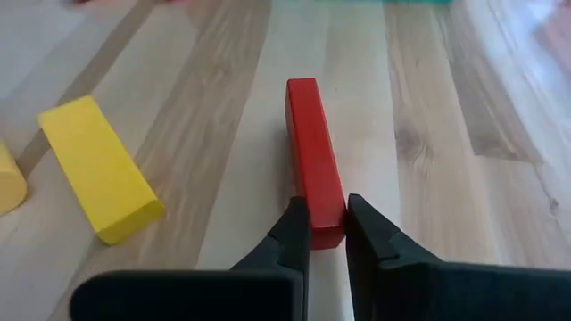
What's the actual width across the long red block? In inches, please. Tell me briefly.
The physical width of the long red block comes out to 0.6 inches.
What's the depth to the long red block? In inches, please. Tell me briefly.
The camera is separated from the long red block by 4.6 inches.
